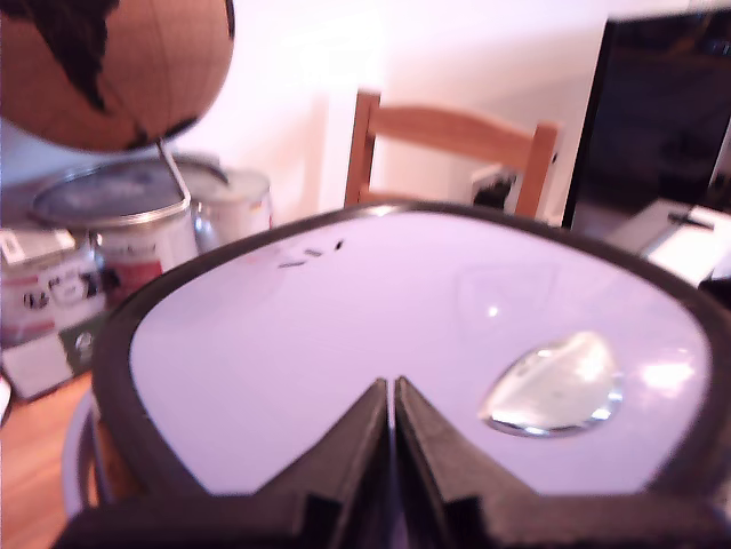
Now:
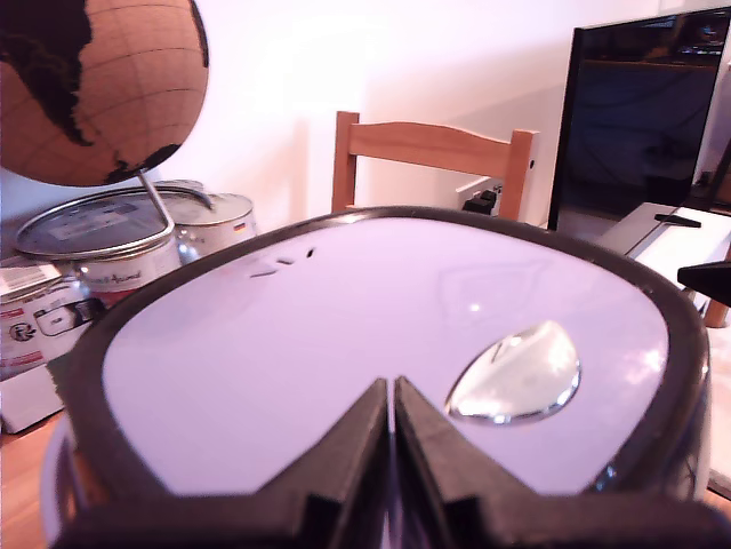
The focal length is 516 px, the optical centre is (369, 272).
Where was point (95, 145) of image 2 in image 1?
[116, 113]
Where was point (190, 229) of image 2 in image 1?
[206, 204]
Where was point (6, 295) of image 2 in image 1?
[21, 262]
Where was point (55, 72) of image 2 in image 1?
[80, 37]
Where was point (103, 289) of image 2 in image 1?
[117, 261]
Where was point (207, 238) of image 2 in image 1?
[223, 215]
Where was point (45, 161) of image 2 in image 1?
[64, 127]
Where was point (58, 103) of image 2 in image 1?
[82, 69]
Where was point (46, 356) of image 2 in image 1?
[58, 324]
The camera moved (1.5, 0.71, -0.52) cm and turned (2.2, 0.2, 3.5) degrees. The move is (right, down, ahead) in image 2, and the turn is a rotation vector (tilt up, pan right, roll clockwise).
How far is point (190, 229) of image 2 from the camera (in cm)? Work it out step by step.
In image 1: (206, 204)
Lens distortion: small
Without the rotation = (206, 204) rotated by (-2.2, -0.2, -3.5) degrees = (201, 234)
Parallax in x = 201 − 190 = 11 px
Pixels from centre = 201 − 369 = -168 px
Depth = (focal length × move right − pixels from centre × move ahead) / parallax = (516 × 1.5 − (-168) × (-0.52)) / 11 = (774 − 87.36) / 11 = 686.64 / 11 = 62.4 cm
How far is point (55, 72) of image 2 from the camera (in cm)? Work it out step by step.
In image 1: (80, 37)
Lens distortion: small
Without the rotation = (80, 37) rotated by (-2.2, -0.2, -3.5) degrees = (69, 78)
Parallax in x = 69 − 55 = 14 px
Pixels from centre = 69 − 369 = -300 px
Depth = (focal length × move right − pixels from centre × move ahead) / parallax = (516 × 1.5 − (-300) × (-0.52)) / 14 = (774 − 156) / 14 = 618 / 14 = 44.1 cm
